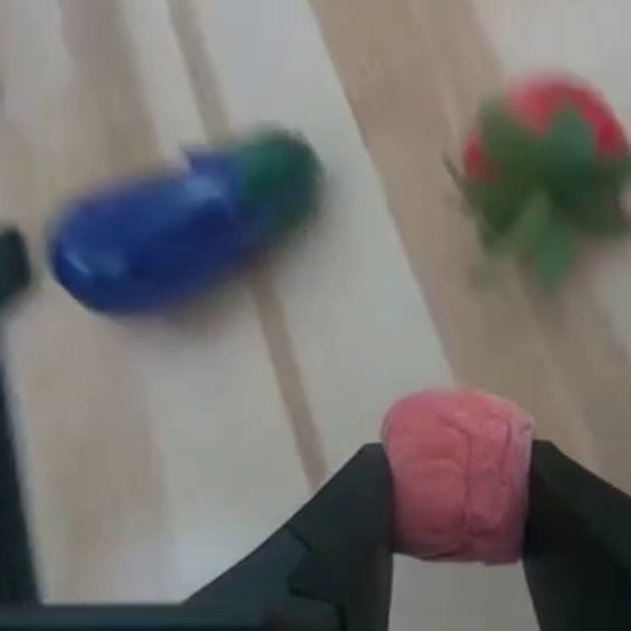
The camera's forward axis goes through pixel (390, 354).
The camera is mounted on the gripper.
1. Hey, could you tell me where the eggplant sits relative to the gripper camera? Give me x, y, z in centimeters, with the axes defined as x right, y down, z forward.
(-5.8, -2.8, 15.6)
